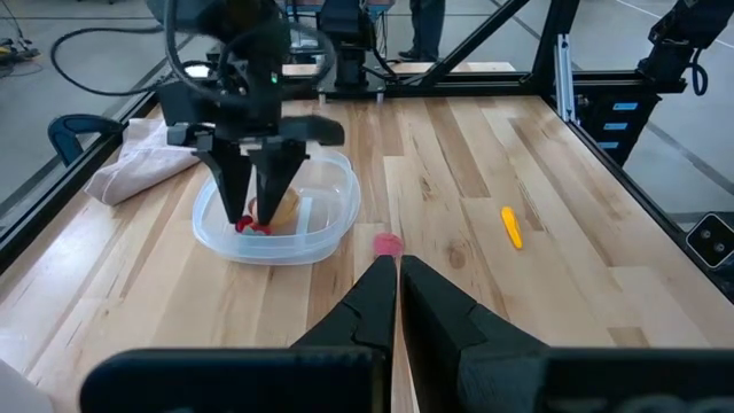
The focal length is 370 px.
<question>the camera and pixel (716, 84) more than 590 cm apart?</question>
<answer>Nope.</answer>
<question>the camera and pixel (138, 149) more than 40 cm apart?</question>
<answer>Yep.</answer>
<question>the camera and pixel (259, 337) more than 10 cm apart?</question>
<answer>Yep.</answer>
<question>the camera and pixel (388, 218) more than 20 cm apart?</question>
<answer>Yep.</answer>
<question>the camera and pixel (52, 209) more than 30 cm apart?</question>
<answer>Yep.</answer>
